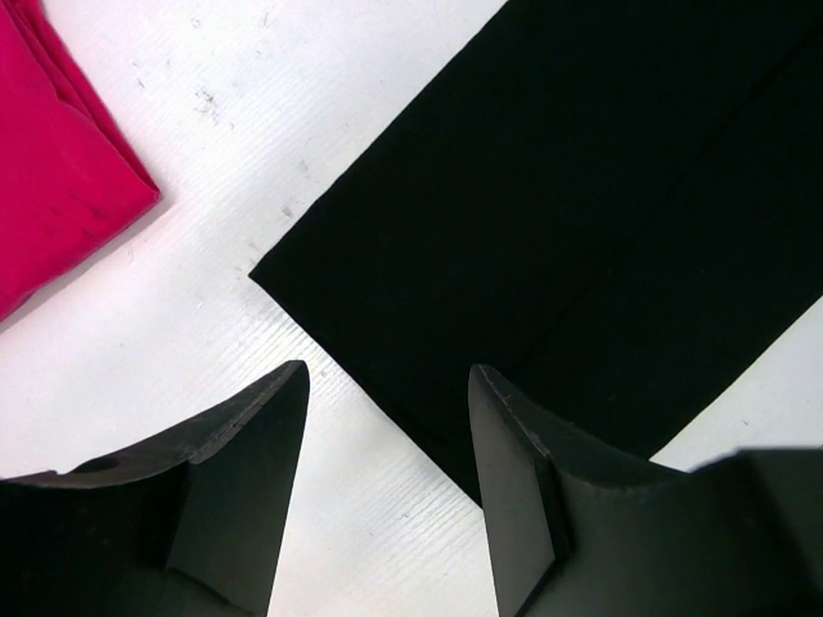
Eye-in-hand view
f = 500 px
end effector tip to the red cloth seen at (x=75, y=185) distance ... 240 mm
